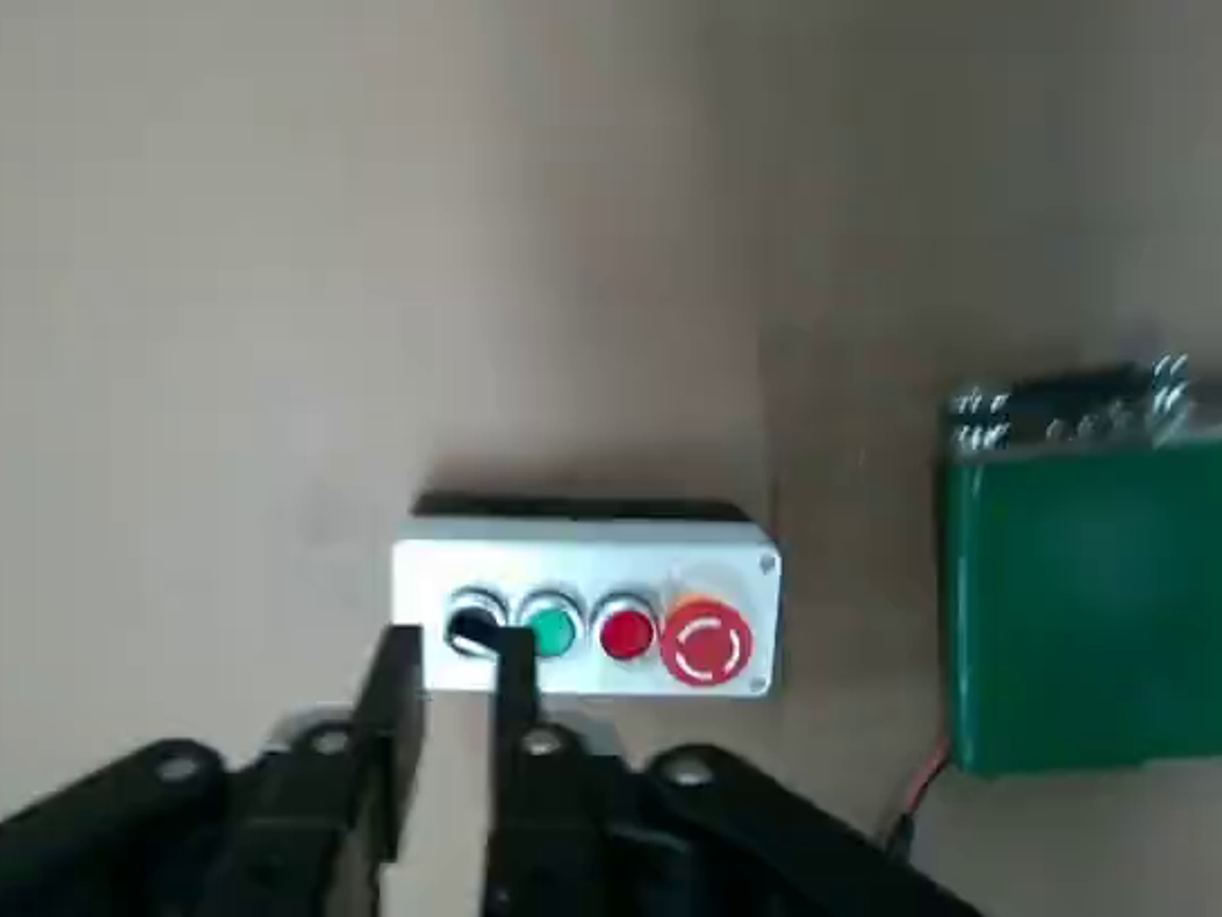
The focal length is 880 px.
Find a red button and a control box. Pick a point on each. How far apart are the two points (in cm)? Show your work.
Red button: at (708, 641), depth ≈ 36.8 cm
Control box: at (643, 596), depth ≈ 38.2 cm
Offset in the image plane ≈ 3.0 cm
Depth offset = 38.2 − 36.8 = 1.4 cm
Total distance = √(offset in the image plane² + depth offset²) = √(3.0² + 1.4²) = 3.3 cm
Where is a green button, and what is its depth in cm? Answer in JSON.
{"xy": [553, 625], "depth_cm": 37.7}
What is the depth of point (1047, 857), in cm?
48.2
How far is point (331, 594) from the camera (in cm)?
45.6
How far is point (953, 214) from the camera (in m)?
0.418
